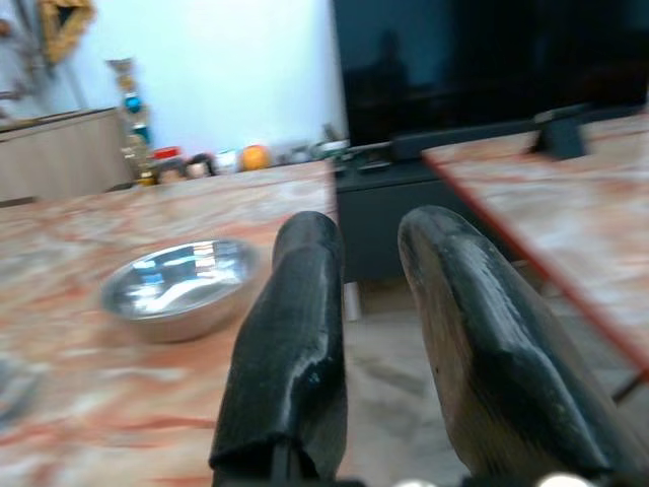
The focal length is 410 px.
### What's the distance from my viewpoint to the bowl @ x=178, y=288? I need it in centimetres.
39.0

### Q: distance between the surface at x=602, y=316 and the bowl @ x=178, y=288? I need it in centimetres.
35.3

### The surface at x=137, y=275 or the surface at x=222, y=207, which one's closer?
surface at x=137, y=275

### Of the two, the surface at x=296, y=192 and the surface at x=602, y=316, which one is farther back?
surface at x=296, y=192

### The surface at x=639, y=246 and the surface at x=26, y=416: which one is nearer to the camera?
surface at x=26, y=416

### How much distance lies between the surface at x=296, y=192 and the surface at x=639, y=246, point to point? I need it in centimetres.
48.5

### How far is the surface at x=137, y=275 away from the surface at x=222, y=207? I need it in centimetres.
31.1

